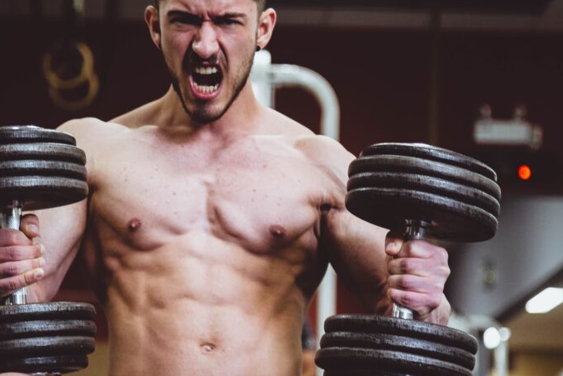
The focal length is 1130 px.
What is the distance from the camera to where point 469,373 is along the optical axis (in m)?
1.93

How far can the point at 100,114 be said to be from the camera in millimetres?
6178

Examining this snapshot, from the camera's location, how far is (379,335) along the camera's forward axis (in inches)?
73.4

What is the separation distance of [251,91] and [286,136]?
0.40 feet

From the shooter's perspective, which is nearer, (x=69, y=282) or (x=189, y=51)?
(x=189, y=51)

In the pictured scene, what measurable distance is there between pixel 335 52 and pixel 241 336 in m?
4.51

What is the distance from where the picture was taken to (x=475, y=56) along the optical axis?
6541mm

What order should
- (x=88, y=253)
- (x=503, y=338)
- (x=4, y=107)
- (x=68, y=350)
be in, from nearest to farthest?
(x=68, y=350) < (x=88, y=253) < (x=4, y=107) < (x=503, y=338)

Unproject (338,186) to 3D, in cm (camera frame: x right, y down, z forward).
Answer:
(11, 0, 228)

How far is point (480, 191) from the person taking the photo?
1968 millimetres

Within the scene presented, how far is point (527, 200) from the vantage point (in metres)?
6.32

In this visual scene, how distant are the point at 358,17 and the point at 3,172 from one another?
473 cm

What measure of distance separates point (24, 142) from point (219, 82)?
43 centimetres

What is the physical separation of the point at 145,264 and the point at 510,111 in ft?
15.1

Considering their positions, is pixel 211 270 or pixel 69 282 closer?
pixel 211 270

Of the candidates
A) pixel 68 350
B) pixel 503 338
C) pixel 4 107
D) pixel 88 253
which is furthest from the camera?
pixel 503 338

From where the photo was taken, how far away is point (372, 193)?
1.93m

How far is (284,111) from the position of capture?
21.3 ft

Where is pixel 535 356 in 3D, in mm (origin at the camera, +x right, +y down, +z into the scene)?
(3067, 2038, 13795)

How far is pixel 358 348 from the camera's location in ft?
6.14

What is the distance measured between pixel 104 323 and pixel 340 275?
5.64m

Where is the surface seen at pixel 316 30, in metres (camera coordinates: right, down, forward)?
(0.20, -0.91, 6.52)

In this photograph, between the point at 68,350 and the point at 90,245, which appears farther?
the point at 90,245
